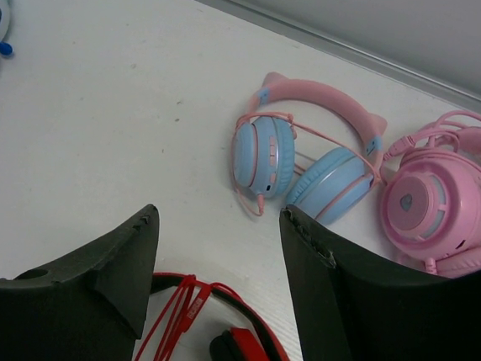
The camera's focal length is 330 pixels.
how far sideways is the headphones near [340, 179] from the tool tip Right by 11.4 centimetres
